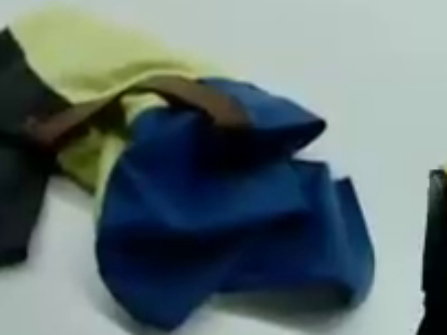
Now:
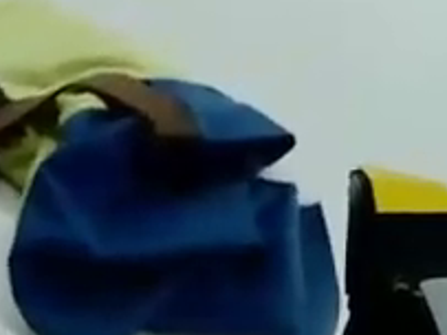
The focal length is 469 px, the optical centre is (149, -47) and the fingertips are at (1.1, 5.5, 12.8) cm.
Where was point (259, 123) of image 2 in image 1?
[295, 112]
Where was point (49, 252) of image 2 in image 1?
[134, 233]
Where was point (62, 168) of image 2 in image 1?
[139, 160]
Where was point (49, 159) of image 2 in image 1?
[126, 154]
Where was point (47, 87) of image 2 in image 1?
[106, 90]
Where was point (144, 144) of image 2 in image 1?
[206, 134]
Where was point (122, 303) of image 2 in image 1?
[196, 270]
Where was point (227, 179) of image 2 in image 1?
[274, 160]
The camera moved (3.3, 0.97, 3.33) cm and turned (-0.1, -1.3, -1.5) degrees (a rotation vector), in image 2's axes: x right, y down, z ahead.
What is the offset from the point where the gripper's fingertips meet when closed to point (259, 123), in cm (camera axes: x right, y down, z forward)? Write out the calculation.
In image 1: (295, 112)
Lens distortion: too large to triangulate
Depth by eye ≈ 21.0 cm
Right of the camera ≈ 5.2 cm
Down from the camera ≈ 8.1 cm
Offset = (right, down, depth) - fingertips = (5.2, 8.1, 21.0) - (1.1, 5.5, 12.8) = (4.1, 2.6, 8.2) cm
Between the fingers? no
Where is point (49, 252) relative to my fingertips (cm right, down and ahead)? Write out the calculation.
In image 1: (134, 233)
Lens distortion: too large to triangulate
Depth by eye ≈ 15.2 cm
Right of the camera ≈ -3.9 cm
Down from the camera ≈ 11.6 cm
Offset = (right, down, depth) - fingertips = (-3.9, 11.6, 15.2) - (1.1, 5.5, 12.8) = (-5.0, 6.1, 2.4) cm
Between the fingers? no
